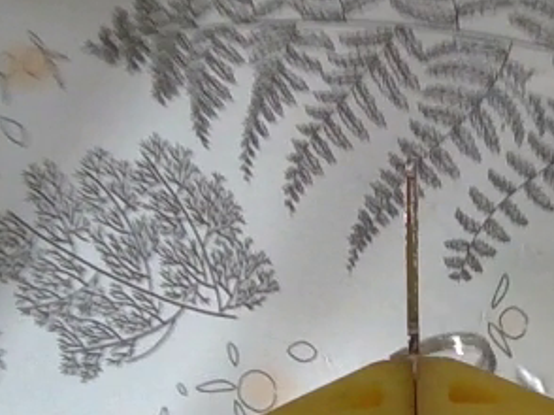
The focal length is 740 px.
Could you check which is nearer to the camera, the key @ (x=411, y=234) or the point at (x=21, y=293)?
The closer one is the key @ (x=411, y=234).
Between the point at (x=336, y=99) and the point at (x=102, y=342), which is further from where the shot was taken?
I'd go with the point at (x=102, y=342).
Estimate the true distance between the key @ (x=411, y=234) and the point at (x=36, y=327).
About 3.8 inches, straight-line.
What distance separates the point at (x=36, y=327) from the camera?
I'd estimate 7.5 inches.
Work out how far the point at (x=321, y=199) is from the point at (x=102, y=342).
Looks like 2.5 inches.
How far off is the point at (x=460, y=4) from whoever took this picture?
Somewhere near 5.7 inches.
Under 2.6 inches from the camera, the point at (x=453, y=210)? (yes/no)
No
